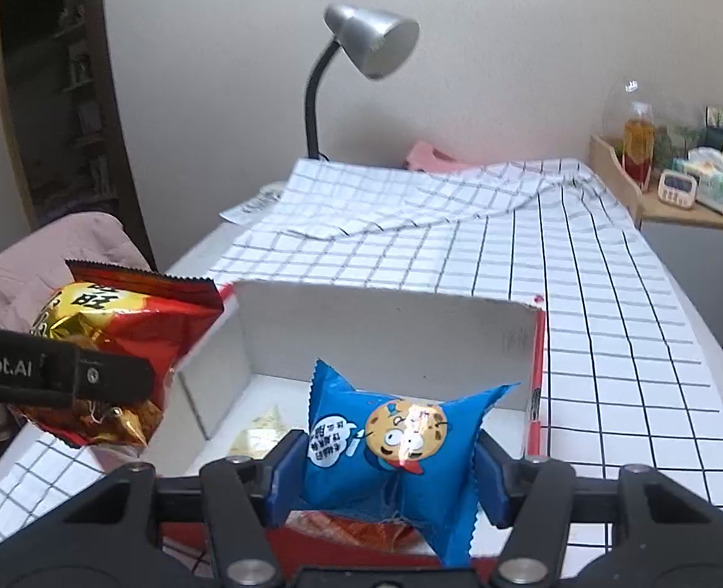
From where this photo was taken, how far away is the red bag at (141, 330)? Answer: 7.0 inches
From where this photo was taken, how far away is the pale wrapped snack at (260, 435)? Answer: 13.3 inches
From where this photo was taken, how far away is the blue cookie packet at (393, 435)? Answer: 5.0 inches
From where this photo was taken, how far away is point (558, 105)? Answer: 37.1 inches
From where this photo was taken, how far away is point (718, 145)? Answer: 30.4 inches
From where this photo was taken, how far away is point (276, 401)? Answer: 17.0 inches
